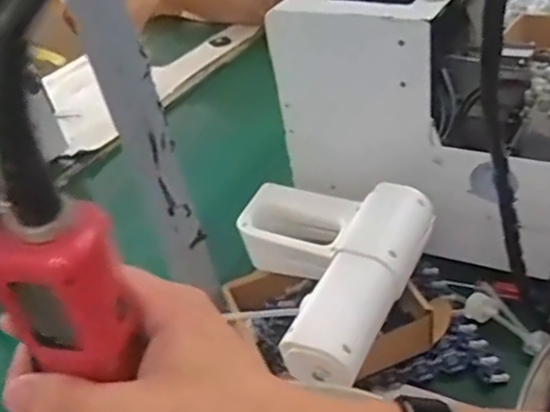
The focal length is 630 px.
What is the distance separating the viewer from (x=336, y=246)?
1.907 feet

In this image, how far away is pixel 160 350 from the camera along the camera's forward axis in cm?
26.0

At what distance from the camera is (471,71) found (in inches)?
26.92

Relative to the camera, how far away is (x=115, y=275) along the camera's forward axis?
25.2 cm

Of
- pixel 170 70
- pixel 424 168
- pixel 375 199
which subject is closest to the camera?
pixel 375 199

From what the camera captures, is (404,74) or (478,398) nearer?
(478,398)

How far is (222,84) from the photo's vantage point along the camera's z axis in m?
1.315

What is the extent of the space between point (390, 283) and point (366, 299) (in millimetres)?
28

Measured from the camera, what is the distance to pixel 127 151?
0.535 meters

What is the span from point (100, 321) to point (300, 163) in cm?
50.3

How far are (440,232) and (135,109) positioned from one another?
1.132ft

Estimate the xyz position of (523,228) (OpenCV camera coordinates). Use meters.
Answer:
(0.250, 0.022, 0.621)

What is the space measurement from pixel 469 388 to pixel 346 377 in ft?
0.466

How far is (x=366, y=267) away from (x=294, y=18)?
0.249 meters

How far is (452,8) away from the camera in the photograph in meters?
0.647

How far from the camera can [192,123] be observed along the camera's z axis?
4.367 feet

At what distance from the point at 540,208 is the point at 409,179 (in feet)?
0.451

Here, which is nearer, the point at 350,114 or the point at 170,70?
the point at 350,114

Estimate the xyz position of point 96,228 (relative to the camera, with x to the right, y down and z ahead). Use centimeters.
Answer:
(-6.3, 0.9, 23.5)

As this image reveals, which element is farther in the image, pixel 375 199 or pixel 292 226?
pixel 292 226

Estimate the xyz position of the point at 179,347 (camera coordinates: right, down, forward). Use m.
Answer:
(-0.038, 0.057, 0.256)

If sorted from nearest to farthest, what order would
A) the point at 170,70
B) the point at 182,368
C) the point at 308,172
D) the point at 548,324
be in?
the point at 182,368 → the point at 548,324 → the point at 308,172 → the point at 170,70

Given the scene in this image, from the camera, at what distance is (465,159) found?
0.612m
